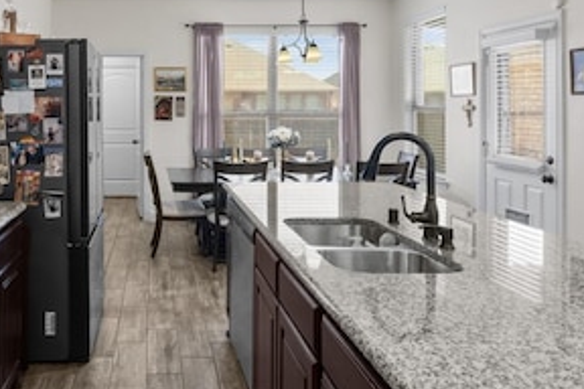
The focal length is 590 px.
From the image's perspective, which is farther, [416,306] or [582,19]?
[582,19]

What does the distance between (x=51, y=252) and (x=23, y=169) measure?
0.44 meters

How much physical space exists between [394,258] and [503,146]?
363cm

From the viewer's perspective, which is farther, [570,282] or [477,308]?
[570,282]

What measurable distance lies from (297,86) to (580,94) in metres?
3.49

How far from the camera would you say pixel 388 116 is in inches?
299

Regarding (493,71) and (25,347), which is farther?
(493,71)

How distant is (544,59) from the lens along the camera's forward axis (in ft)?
15.8

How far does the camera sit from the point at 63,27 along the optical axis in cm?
646

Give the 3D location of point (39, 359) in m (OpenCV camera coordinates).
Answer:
(-1.30, 0.85, 2.99)

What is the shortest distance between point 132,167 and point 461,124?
159 inches

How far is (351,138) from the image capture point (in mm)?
7397

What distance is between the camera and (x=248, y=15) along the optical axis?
700cm

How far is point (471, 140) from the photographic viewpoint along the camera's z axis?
586 centimetres

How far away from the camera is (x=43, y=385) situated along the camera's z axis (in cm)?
281

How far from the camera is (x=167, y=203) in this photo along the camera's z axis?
658 centimetres

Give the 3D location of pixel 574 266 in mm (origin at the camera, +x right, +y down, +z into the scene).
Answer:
(733, 176, 1820)

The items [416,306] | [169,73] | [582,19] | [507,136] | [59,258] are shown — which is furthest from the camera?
[169,73]

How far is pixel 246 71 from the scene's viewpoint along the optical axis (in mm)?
7149

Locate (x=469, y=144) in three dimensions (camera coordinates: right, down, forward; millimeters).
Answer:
(1582, -498, 5912)

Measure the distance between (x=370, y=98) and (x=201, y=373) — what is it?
16.8 ft

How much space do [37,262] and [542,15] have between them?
4.02 meters

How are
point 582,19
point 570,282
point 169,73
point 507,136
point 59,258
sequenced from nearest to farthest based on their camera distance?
point 570,282 → point 59,258 → point 582,19 → point 507,136 → point 169,73
